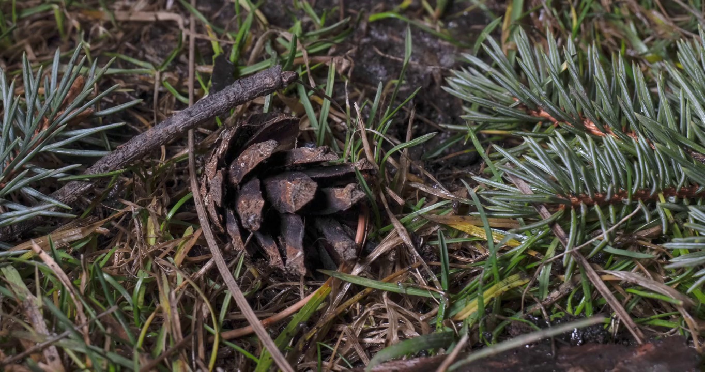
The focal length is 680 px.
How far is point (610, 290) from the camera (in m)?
0.175
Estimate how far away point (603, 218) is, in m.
0.169
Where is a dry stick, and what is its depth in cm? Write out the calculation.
Pixel: (584, 264)
Endpoints: (511, 175), (643, 342)
Apparent span = sqrt((643 - 511)**2 + (342 - 175)**2) = 213 px
Real span ~ 5.3 cm
Distance = focal length * real span / apparent span = 680 * 5.3 / 213 = 16.9 cm
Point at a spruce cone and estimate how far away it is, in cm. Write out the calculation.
Pixel: (280, 195)
Endpoints: (216, 143), (355, 253)
Apparent span = sqrt((355 - 216)**2 + (253 - 143)**2) = 177 px
Real span ~ 4.5 cm
Distance = focal length * real span / apparent span = 680 * 4.5 / 177 = 17.3 cm
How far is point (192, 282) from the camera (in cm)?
17.2
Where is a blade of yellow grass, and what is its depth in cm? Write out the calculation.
Pixel: (472, 228)
Endpoints: (424, 215), (521, 243)
Apparent span = sqrt((521 - 424)**2 + (243 - 215)**2) = 101 px
Real span ~ 2.7 cm
Distance = focal length * real span / apparent span = 680 * 2.7 / 101 = 18.2 cm
